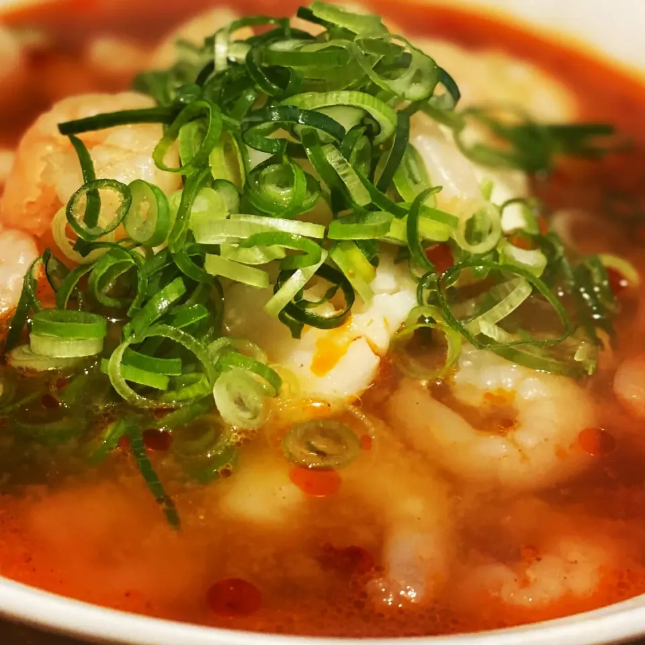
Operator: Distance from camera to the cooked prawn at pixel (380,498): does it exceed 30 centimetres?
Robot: No
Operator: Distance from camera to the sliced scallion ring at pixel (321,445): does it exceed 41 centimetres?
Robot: No
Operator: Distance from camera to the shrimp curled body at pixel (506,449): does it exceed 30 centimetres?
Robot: No
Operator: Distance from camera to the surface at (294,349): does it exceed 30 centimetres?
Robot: No
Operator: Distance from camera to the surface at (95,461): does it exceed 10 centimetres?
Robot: Yes
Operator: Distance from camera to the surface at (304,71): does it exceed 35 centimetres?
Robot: No
